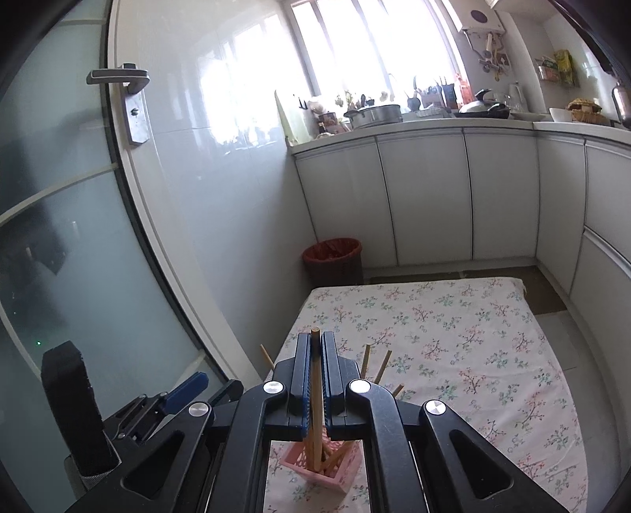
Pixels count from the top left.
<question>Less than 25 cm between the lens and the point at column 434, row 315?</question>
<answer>Nope.</answer>
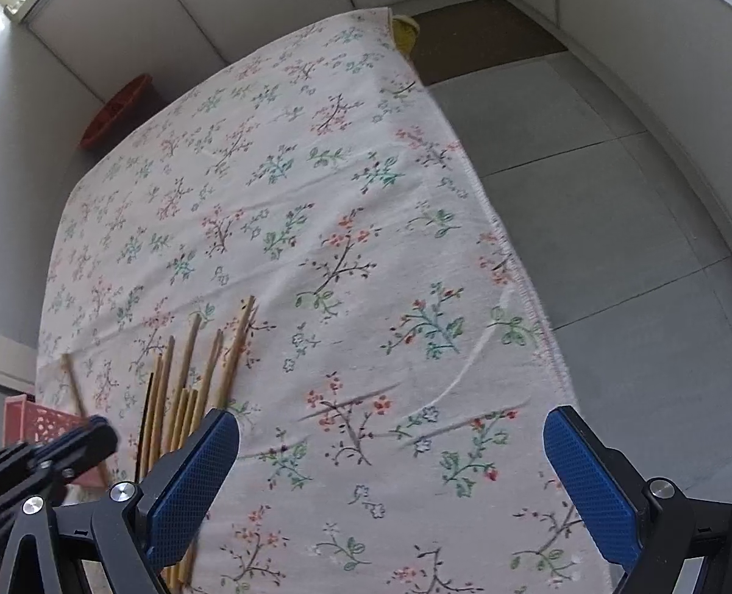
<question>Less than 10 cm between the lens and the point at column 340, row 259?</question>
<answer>Nope.</answer>
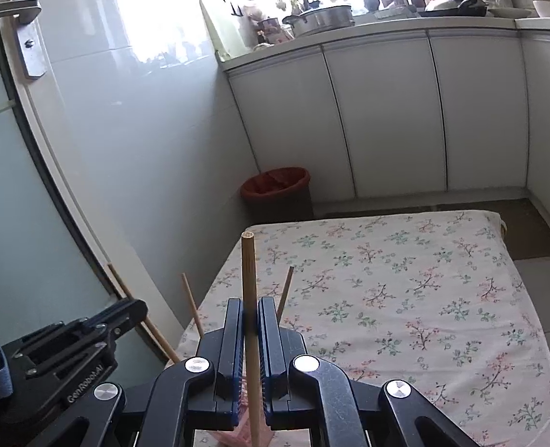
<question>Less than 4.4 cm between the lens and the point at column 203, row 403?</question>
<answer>Nope.</answer>
